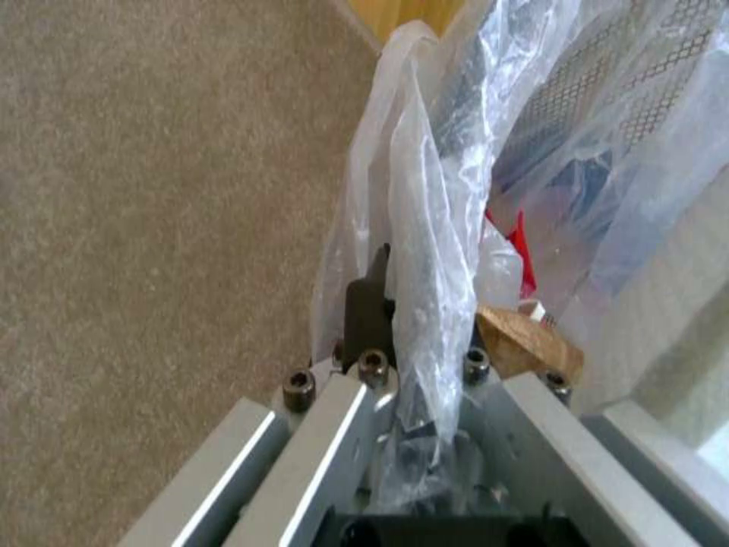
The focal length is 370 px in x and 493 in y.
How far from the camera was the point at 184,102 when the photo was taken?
43.8 centimetres

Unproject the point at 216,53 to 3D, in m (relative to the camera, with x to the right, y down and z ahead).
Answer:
(-0.186, -0.211, 0.467)

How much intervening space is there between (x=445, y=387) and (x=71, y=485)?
0.350m

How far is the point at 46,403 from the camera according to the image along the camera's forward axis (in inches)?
12.64

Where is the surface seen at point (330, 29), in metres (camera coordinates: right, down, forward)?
(-0.046, -0.259, 0.518)

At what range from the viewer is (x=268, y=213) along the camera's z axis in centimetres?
41.6

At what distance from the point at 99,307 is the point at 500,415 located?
0.387 m

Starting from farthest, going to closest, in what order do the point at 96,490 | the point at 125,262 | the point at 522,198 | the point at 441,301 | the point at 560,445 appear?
the point at 125,262
the point at 96,490
the point at 522,198
the point at 441,301
the point at 560,445

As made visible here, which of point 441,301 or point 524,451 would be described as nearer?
point 524,451

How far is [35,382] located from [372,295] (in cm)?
35.8

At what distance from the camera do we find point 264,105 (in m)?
0.458

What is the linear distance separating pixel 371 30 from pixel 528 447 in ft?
1.730

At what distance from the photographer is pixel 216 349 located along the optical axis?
35.9 cm

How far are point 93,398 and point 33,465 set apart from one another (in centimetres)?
5.4

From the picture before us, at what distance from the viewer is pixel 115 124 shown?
41.4 centimetres

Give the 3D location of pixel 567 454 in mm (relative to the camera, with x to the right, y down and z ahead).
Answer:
(40, 26, 72)

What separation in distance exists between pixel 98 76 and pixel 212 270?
0.234m

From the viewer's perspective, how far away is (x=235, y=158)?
42.8 centimetres

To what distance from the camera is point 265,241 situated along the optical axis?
1.327ft

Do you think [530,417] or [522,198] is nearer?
[530,417]

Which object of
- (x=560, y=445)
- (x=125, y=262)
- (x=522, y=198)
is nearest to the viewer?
(x=560, y=445)

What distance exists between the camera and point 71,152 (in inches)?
15.57

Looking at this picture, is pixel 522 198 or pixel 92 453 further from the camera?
pixel 92 453
